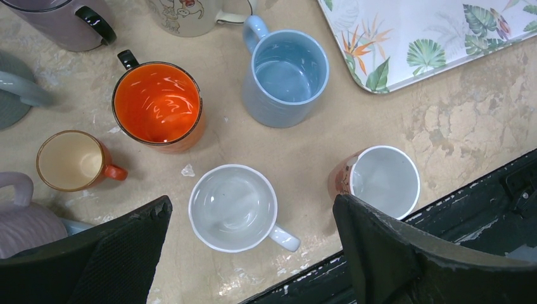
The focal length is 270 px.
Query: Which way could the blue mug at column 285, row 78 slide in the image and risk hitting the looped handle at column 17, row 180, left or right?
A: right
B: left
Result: B
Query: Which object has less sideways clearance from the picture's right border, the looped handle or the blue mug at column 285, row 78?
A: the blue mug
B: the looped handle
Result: A
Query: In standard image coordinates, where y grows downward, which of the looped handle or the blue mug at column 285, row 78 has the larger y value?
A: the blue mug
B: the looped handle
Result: B
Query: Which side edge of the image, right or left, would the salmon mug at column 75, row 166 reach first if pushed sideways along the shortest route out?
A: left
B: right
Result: A
